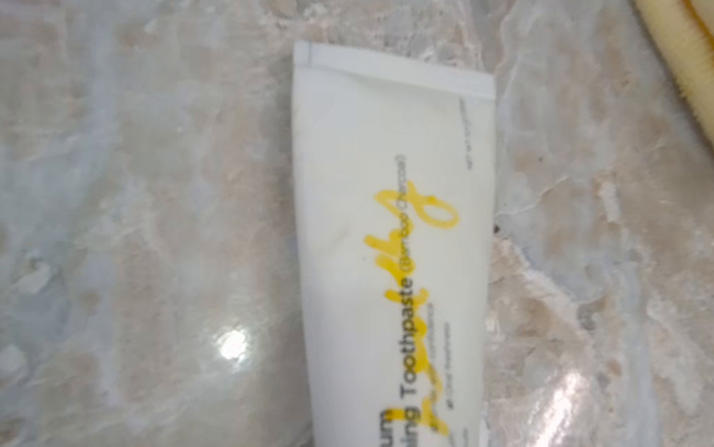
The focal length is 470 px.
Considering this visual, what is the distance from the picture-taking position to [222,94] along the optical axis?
0.116 m

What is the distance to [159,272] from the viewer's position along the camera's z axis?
104 millimetres

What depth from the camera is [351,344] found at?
8.6 centimetres

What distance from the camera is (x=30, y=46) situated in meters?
0.113

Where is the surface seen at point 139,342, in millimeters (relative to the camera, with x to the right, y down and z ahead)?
(-45, 24, 100)

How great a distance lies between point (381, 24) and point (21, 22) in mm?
82

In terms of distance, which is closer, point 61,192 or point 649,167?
point 61,192

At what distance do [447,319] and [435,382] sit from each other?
0.039 ft

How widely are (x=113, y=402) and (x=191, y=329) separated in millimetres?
19

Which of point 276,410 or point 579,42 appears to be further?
point 579,42

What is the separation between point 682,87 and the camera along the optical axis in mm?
133

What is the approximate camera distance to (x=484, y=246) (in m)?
0.100

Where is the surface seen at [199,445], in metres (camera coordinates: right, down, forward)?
(-0.032, 0.043, 0.097)

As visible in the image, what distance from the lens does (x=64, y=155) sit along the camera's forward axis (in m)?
0.108

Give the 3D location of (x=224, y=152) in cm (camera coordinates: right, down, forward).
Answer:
(-3.0, -1.5, 11.2)

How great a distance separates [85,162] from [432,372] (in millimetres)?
85

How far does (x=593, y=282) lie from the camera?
116 millimetres

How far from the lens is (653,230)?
0.400 feet

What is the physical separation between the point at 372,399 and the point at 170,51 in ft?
0.288

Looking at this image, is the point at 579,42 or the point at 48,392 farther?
the point at 579,42

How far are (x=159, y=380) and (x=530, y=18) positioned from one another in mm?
127
